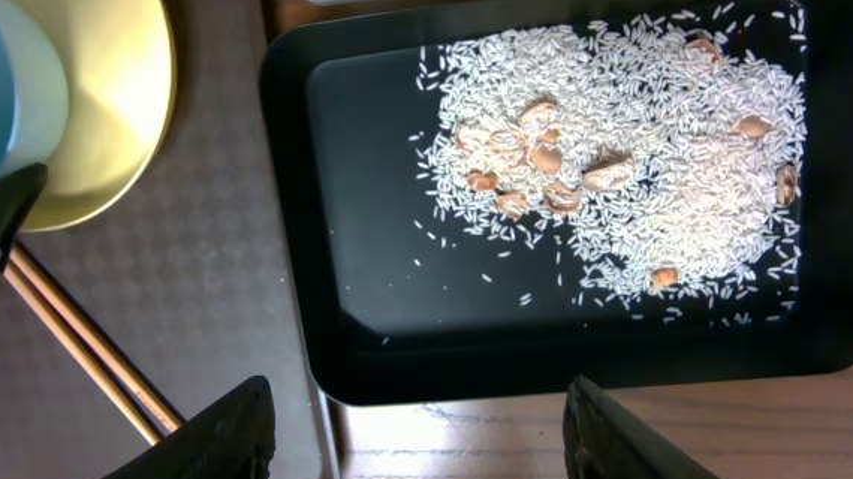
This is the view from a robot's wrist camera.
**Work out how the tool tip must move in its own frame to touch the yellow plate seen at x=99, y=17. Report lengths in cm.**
left: 16.7, up: 7.4, forward: 20.7

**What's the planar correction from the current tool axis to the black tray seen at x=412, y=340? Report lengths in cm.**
left: 0.1, down: 9.8

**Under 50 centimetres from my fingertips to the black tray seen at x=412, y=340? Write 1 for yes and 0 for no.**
1

